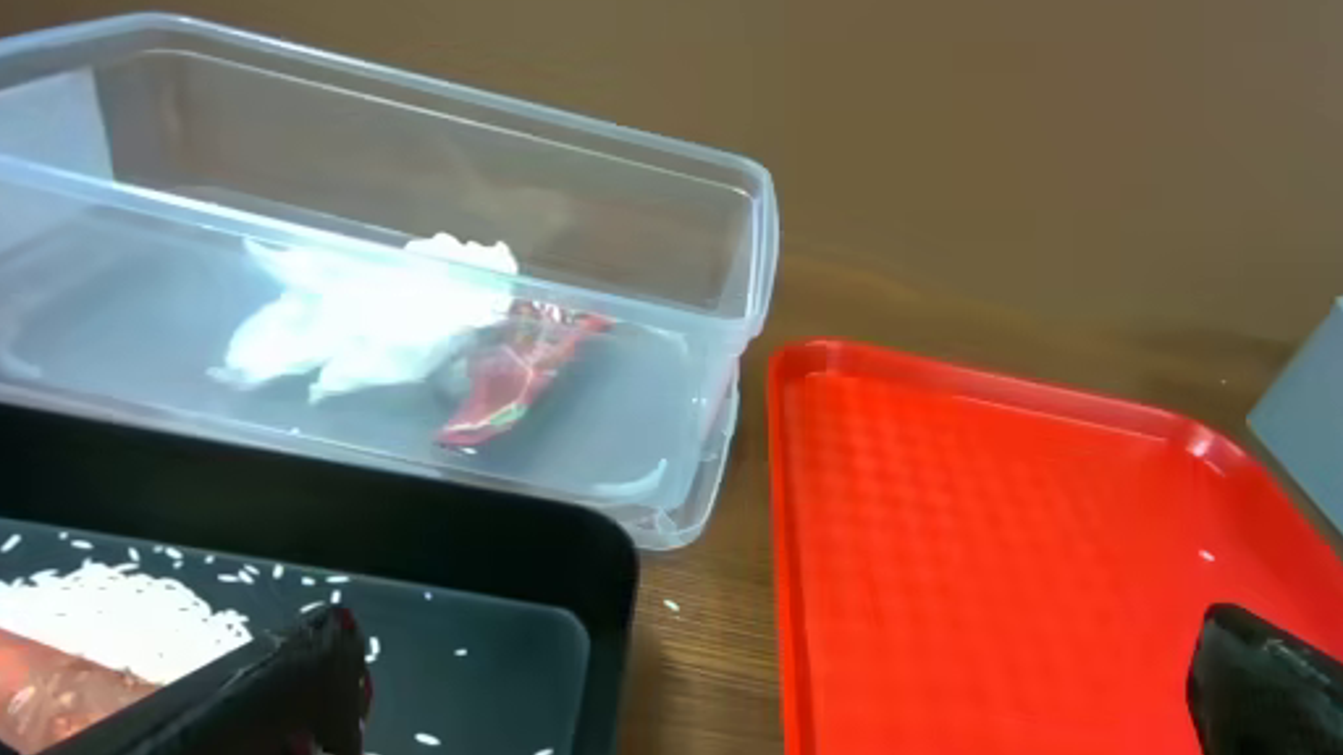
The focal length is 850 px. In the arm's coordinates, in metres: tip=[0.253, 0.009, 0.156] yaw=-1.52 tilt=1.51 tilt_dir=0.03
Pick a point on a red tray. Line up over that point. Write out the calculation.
Red tray: pixel (1021, 520)
Going straight down, the gripper lands: below the picture
Gap right in the picture: about 0.165 m
Gap up in the picture: about 0.253 m
Picture right, in the arm's axes = (cos(yaw), sin(yaw)) = (cos(-1.52), sin(-1.52)) = (0.051, -0.999)
Picture up, in the arm's axes = (-sin(yaw), cos(yaw)) = (0.999, 0.051)
Move = gap right * picture right + gap up * picture up = 0.165 * (0.051, -0.999) + 0.253 * (0.999, 0.051) = (0.261, -0.152) m
New position = tip + move = (0.253, 0.009) + (0.261, -0.152) = (0.514, -0.143) m
Length of the move = sqrt(0.261^2 + (-0.152)^2) = 0.302 m
Lined up before the move (within 0.02 m)? 0.302 >= 0.02, so no
